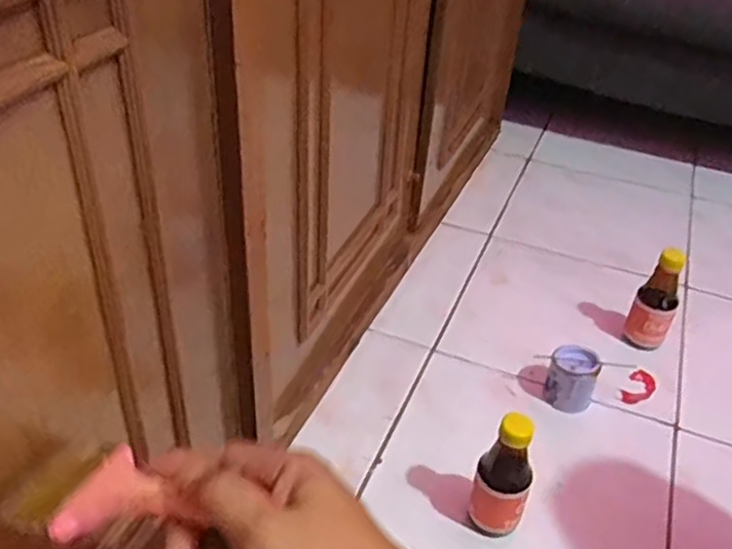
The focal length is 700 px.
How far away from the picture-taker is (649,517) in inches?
27.99

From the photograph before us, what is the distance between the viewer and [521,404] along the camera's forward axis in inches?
32.24

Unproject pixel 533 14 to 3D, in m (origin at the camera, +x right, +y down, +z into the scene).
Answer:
(0.317, -0.493, 1.328)

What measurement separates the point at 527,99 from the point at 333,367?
859 mm

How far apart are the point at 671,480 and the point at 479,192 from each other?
0.65 metres

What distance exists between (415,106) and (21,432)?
0.68m

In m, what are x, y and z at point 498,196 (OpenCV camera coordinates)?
(0.236, -0.139, 1.250)

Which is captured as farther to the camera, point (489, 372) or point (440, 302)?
point (440, 302)

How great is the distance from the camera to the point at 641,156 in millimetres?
1390

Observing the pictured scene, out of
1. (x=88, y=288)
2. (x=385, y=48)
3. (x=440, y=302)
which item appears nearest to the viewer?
(x=88, y=288)

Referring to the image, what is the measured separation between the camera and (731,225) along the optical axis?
1205 millimetres

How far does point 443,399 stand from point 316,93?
15.25 inches

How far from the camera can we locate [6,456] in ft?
1.24

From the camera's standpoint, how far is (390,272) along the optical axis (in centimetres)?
97.5

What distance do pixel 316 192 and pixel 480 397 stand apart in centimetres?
31.9

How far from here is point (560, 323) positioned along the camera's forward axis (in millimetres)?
972

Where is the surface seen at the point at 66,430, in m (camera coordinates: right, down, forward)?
(-0.175, 0.091, 0.417)

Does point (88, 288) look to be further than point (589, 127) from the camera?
No

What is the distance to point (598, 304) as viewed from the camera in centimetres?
100.4

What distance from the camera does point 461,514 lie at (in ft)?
2.29

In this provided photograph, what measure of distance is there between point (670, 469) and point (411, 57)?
57.3 cm

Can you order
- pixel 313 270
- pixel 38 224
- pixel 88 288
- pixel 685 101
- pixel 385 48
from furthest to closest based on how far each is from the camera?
1. pixel 685 101
2. pixel 385 48
3. pixel 313 270
4. pixel 88 288
5. pixel 38 224

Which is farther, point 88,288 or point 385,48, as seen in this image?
point 385,48
